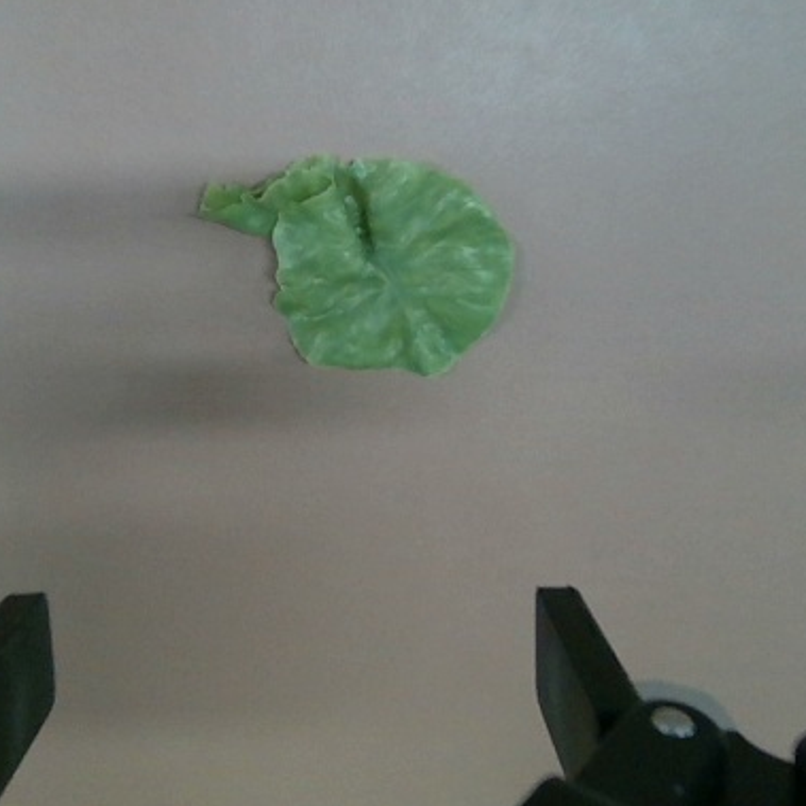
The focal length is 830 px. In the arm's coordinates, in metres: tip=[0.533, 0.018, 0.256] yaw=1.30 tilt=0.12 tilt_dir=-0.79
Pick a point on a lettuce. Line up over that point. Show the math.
Lettuce: at (383, 262)
Going straight down, the gripper lands at: (353, 307)
Error right in the picture: about 0.015 m
Error up in the picture: about 0.023 m
Picture right, in the arm's axes = (cos(yaw), sin(yaw)) = (cos(1.30), sin(1.30)) = (0.267, 0.964)
Picture up, in the arm's axes = (-sin(yaw), cos(yaw)) = (-0.964, 0.267)
Move = error right * picture right + error up * picture up = 0.015 * (0.267, 0.964) + 0.023 * (-0.964, 0.267) = (-0.018, 0.021) m
Goal = tip + move = (0.533, 0.018) + (-0.018, 0.021) = (0.515, 0.039) m
Distance to move = sqrt((-0.018)^2 + 0.021^2) = 0.028 m
Already lined up (within 0.02 m)? 0.028 >= 0.02, so no
